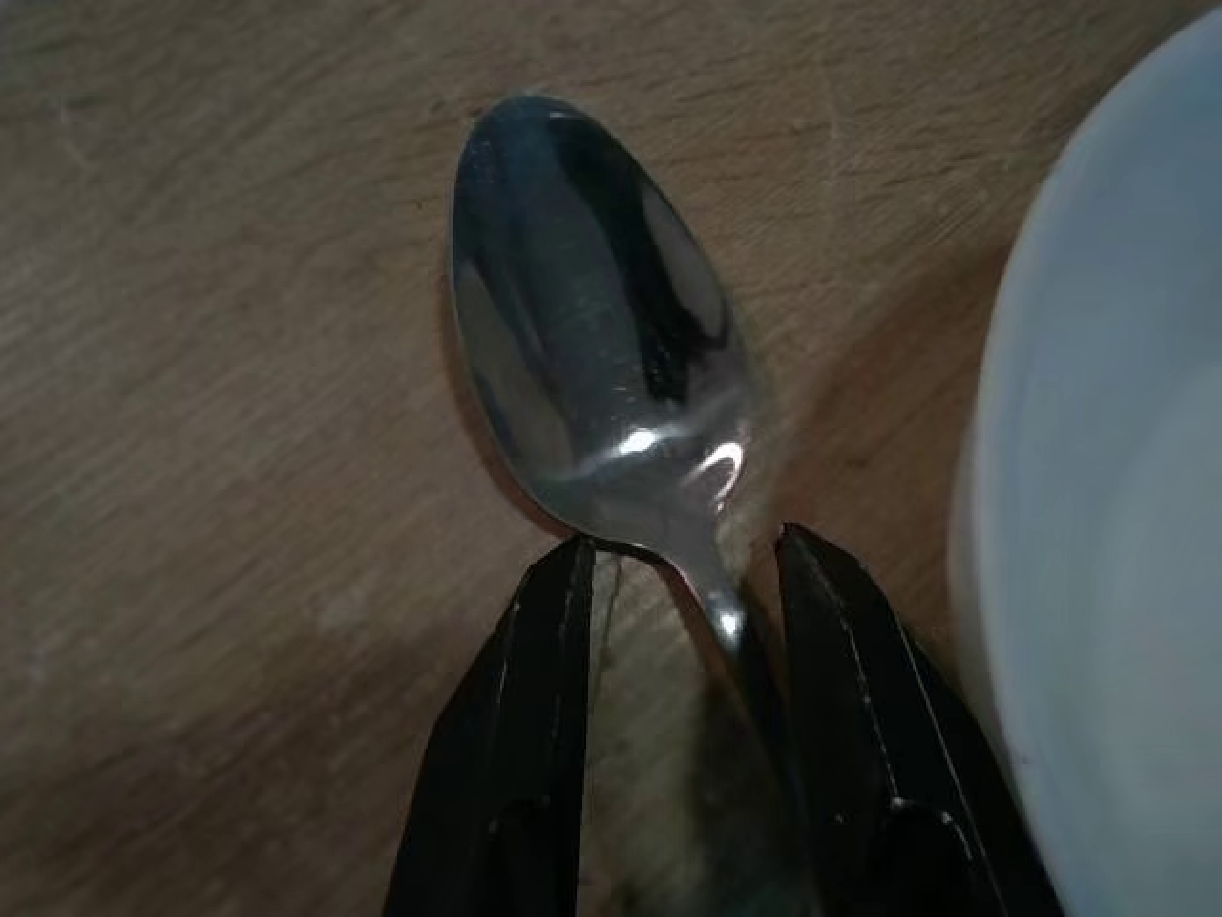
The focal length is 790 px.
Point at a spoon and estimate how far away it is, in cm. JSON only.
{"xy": [608, 363], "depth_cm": 10.1}
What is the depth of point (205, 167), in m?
0.109
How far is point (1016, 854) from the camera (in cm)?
6.3
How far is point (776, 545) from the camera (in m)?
0.096
